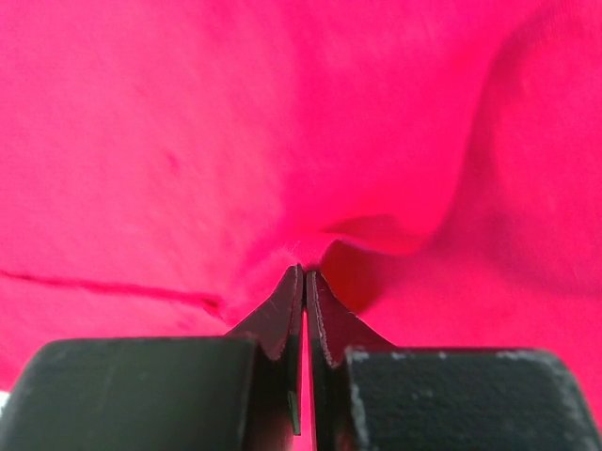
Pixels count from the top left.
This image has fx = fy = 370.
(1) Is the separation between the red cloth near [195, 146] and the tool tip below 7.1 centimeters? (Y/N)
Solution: N
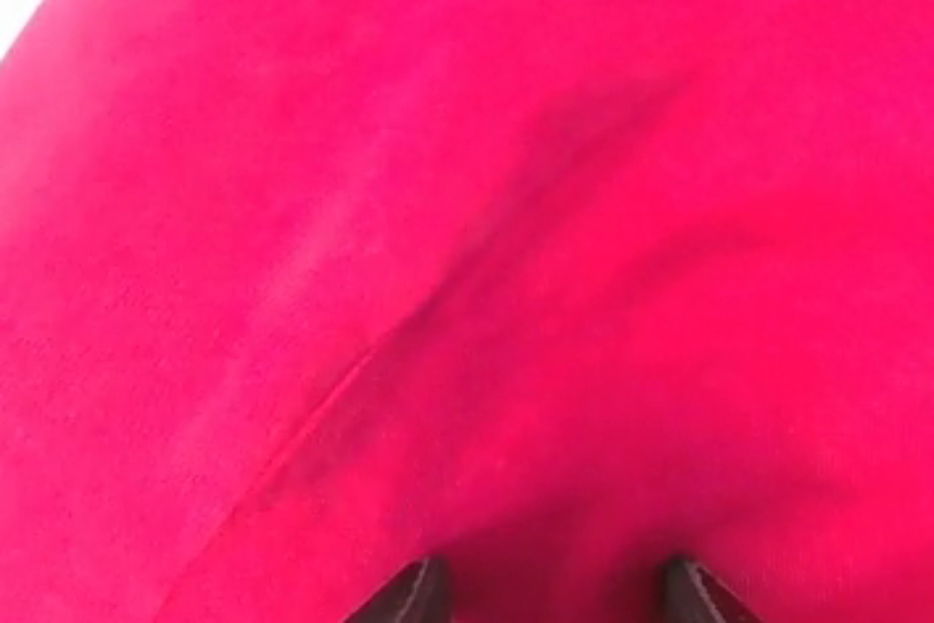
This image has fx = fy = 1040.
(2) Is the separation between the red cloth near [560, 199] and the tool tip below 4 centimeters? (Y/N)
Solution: N
